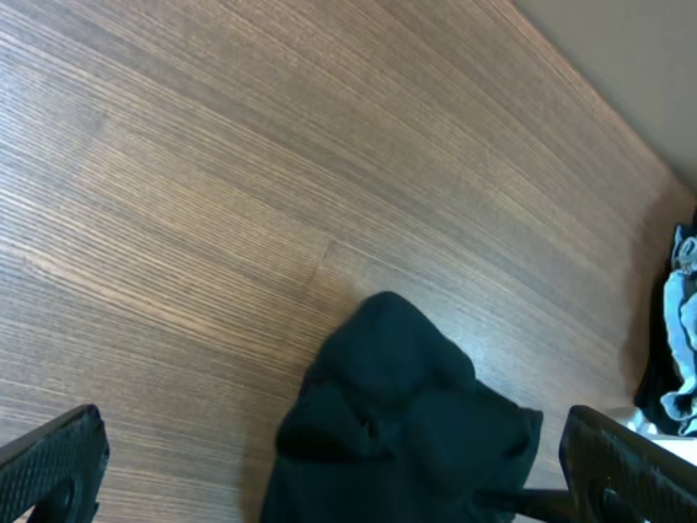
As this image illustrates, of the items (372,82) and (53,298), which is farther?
(372,82)

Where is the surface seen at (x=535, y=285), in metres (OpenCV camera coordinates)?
(0.180, 0.023, 0.458)

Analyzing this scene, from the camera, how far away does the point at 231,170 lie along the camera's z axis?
1.017ft

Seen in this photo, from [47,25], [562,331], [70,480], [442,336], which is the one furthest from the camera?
[562,331]

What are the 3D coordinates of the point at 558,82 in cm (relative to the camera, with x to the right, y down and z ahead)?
(20.9, -17.9, 47.2)

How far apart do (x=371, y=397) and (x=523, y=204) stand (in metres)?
0.239

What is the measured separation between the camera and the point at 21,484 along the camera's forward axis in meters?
0.069

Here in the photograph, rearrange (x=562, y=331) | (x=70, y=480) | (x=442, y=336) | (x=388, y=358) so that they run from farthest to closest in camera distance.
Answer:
(x=562, y=331)
(x=442, y=336)
(x=388, y=358)
(x=70, y=480)

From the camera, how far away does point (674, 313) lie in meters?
0.525

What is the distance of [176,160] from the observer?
0.292 m

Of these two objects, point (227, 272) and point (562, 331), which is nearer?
point (227, 272)

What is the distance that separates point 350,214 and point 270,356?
0.391 feet

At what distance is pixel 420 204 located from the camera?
0.388 metres

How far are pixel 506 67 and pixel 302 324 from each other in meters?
0.302

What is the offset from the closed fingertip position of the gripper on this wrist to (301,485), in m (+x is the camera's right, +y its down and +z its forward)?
(-0.030, 0.121, 0.228)

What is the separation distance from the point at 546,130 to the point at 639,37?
10.6 centimetres

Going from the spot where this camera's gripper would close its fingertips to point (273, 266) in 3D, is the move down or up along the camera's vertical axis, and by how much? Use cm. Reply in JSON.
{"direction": "up", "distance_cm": 3.0}

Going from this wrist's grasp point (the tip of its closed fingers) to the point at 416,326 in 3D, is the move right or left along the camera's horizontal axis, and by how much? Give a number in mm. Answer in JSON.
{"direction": "right", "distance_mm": 55}

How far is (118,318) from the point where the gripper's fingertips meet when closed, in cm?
22.5

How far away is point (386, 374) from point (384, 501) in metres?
0.090

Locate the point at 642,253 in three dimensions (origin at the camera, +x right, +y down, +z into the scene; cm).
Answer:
(34.0, -0.9, 55.0)

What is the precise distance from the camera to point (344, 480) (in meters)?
0.330

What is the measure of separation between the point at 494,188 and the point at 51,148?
0.344 metres

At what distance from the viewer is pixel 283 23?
327 mm

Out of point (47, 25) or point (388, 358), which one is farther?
point (388, 358)

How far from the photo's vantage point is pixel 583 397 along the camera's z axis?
497 millimetres

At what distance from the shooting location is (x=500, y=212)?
434mm
